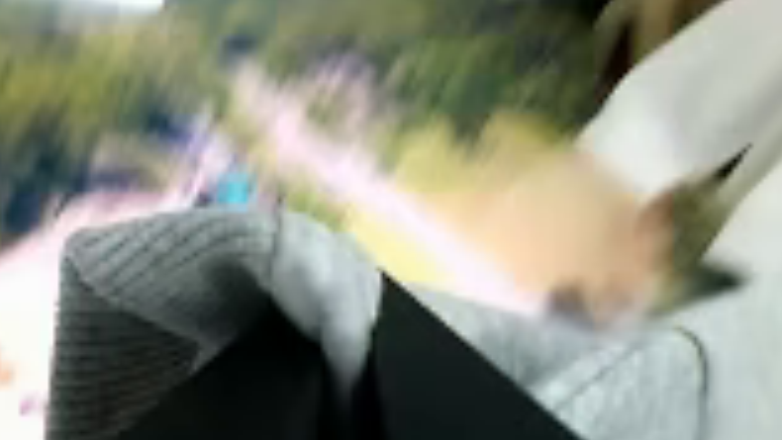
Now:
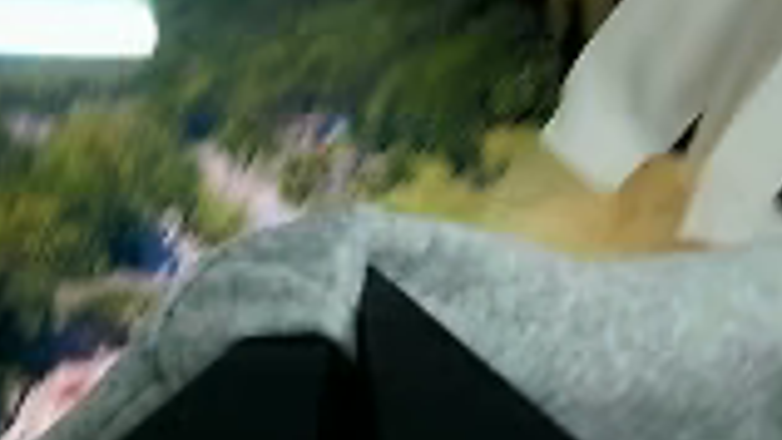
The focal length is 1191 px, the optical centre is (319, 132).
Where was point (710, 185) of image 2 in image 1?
[739, 222]
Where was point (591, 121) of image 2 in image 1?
[637, 129]
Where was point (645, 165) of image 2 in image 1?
[682, 180]
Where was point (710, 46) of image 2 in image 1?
[776, 83]
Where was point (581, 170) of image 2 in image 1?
[616, 176]
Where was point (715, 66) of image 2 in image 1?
[775, 104]
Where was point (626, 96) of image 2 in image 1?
[677, 113]
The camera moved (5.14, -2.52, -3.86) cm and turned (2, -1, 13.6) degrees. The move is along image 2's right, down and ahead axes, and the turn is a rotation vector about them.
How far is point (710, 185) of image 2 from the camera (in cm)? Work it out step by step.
Match in image 1: (739, 222)
Lens distortion: small
With the camera's turn undone = (739, 222) rotated by (-2, 1, -13.6) degrees = (778, 160)
Parallax in x = 778 − 710 = 68 px
Pixels from centre = 778 − 319 = 459 px
Depth = (focal length × move right − pixels from centre × move ahead) ÷ parallax = (1191 × 5.14 − 459 × (-3.86)) ÷ 68 = (6121.74 − (-1771.74)) ÷ 68 = 7893.48 ÷ 68 = 116.1 cm
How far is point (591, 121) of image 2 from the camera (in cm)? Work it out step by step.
Match in image 1: (637, 129)
Lens distortion: small
With the camera's turn undone = (637, 129) rotated by (-2, 1, -13.6) degrees = (654, 93)
Parallax in x = 654 − 591 = 63 px
Pixels from centre = 654 − 319 = 335 px
Depth = (focal length × move right − pixels from centre × move ahead) ÷ parallax = (1191 × 5.14 − 335 × (-3.86)) ÷ 63 = (6121.74 − (-1293.1)) ÷ 63 = 7414.84 ÷ 63 = 117.7 cm
